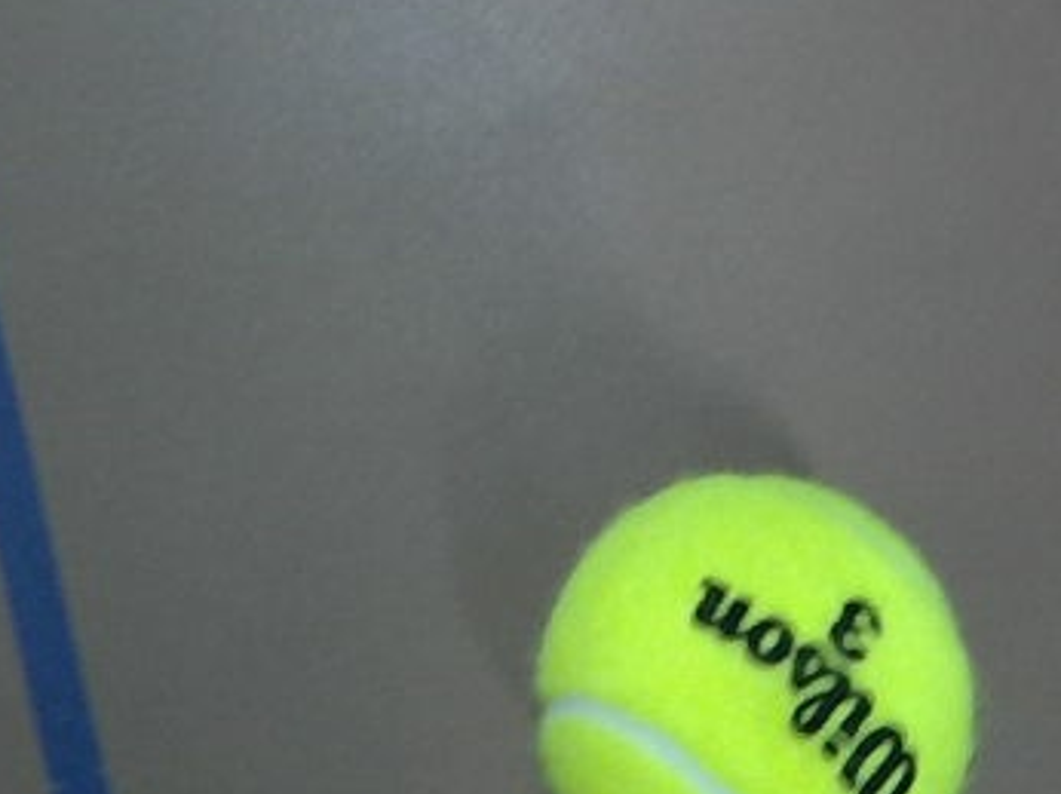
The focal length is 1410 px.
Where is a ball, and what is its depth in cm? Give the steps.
Position in the image: (752, 660)
Endpoints: (541, 705), (973, 705)
Size in pixels = 973 − 541 = 432 px
True size ≈ 6.6 cm
Distance = focal length × true size ÷ size in pixels = 1410 × 6.6 ÷ 432 = 21.5 cm
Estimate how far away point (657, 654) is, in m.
0.20
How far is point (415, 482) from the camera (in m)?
0.26
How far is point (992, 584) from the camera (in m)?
0.26
